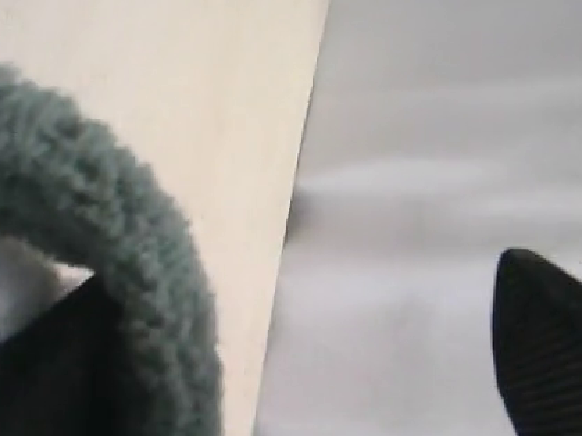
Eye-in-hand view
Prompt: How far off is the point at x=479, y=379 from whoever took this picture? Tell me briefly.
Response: Maybe 47.0 cm.

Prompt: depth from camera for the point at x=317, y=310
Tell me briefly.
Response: Roughly 53.8 cm.

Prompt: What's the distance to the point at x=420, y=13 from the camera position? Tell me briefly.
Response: Roughly 59.5 cm from the viewpoint.

